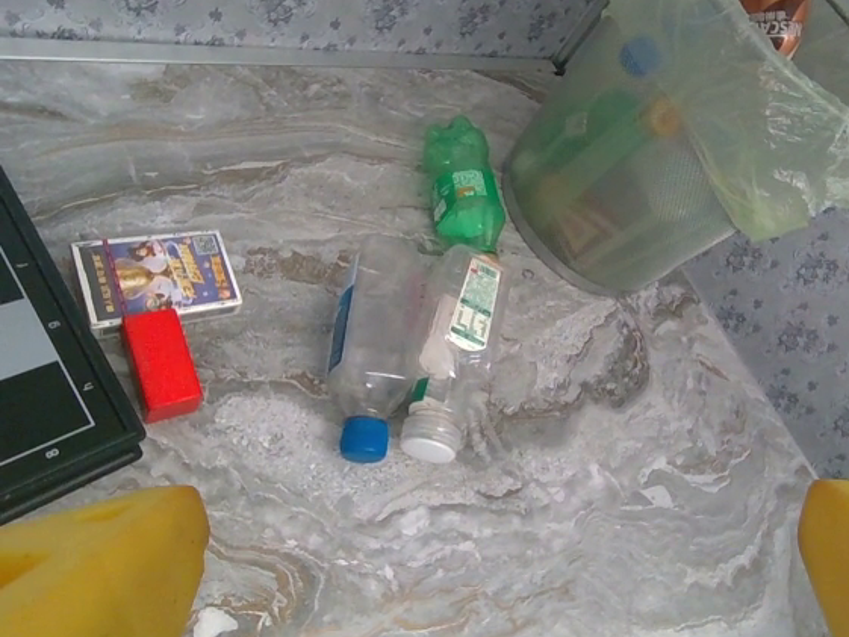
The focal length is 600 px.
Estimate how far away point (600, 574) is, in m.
0.457
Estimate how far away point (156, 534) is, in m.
0.082
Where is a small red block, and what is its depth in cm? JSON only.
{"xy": [159, 353], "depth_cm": 34.6}
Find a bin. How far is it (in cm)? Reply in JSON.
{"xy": [681, 135], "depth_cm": 43.9}
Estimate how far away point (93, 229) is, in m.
0.390
